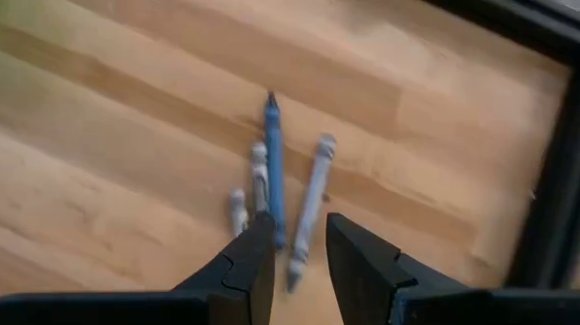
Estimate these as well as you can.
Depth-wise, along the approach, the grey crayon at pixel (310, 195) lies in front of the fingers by 7.2 cm.
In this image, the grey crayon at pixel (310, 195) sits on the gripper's right.
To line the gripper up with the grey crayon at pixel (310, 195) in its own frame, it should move 1.0 cm right and 2.2 cm down.
